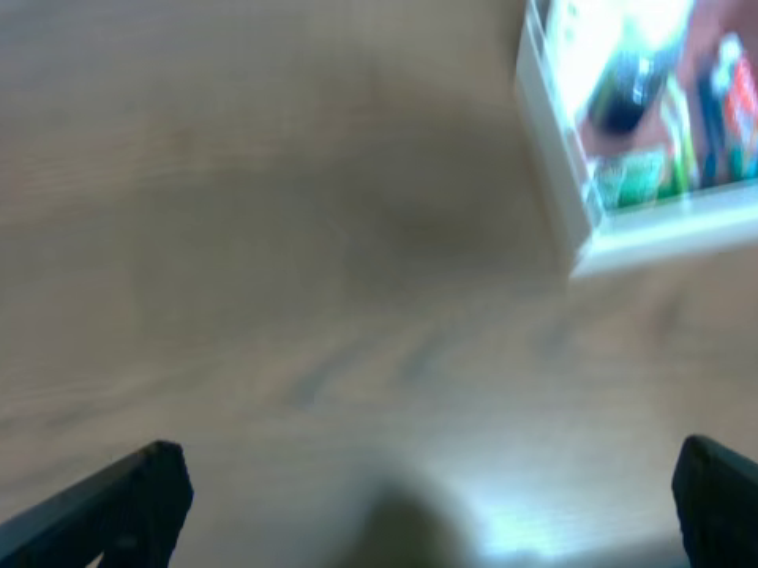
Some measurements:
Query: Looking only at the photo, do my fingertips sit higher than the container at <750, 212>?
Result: No.
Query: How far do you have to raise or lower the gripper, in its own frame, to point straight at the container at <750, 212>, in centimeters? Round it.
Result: Shift 4 cm down.
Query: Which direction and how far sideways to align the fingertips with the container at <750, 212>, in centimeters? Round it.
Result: Maybe 24 cm right.
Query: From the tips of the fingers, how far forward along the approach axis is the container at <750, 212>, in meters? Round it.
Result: 0.28 m or so.
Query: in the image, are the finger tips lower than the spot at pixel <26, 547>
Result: No.
